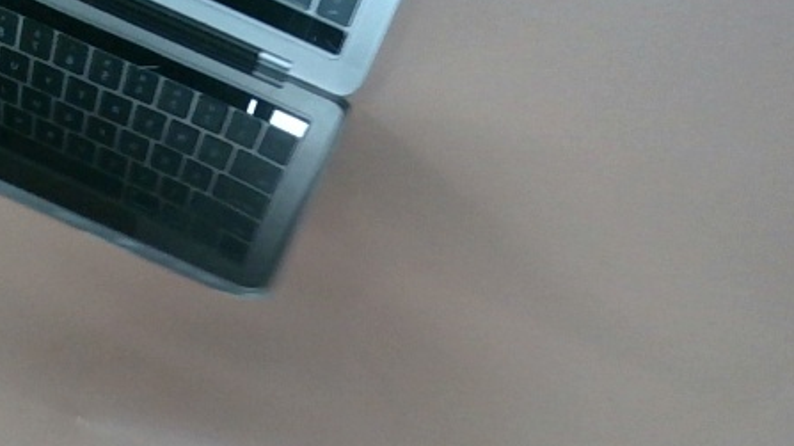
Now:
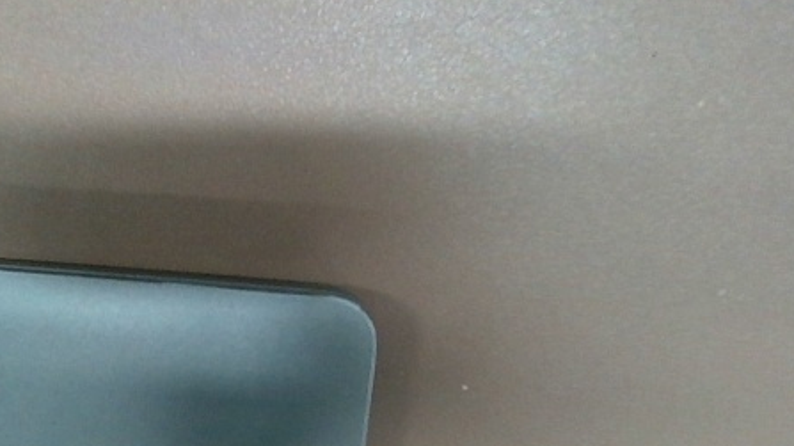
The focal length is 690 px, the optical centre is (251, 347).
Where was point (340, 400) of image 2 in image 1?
out of view
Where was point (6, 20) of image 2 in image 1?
out of view
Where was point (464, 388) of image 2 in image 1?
out of view
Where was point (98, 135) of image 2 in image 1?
out of view
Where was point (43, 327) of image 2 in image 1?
out of view
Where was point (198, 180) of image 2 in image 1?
out of view
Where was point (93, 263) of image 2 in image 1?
out of view
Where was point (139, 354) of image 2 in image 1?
out of view
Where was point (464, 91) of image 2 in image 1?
out of view
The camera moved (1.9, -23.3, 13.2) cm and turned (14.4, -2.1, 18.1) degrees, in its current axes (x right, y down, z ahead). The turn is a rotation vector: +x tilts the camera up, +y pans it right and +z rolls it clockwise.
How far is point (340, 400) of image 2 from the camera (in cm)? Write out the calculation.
Same point in image 1: out of view, so can't triangulate
Depth by eye ≈ 14.4 cm
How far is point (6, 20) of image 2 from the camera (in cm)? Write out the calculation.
Same point in image 1: out of view, so can't triangulate
Depth by eye ≈ 13.5 cm
